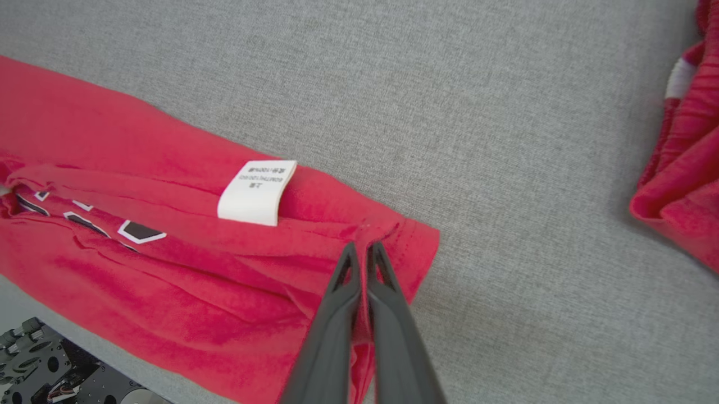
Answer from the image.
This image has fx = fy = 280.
Calculate the distance from the surface at (660, 378) to the white care label at pixel (256, 191). [inches] Format: JSON
Answer:
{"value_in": 8.1}
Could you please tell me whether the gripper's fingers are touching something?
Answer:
Yes, they are.
Looking at this photo, what's the depth of the white care label at pixel (256, 191) in inches? Format: JSON
Answer:
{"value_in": 4.7}
What's the depth of the surface at (443, 327) in this frame in inches? Format: JSON
Answer:
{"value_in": 5.3}
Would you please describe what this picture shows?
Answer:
A dark two-fingered gripper pinches the edge of a crumpled red cloth item with a white tag on a grey surface, with more red fabric at the right and some black mechanical equipment in the lower left corner.
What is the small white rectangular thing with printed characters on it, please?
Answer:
A fabric label
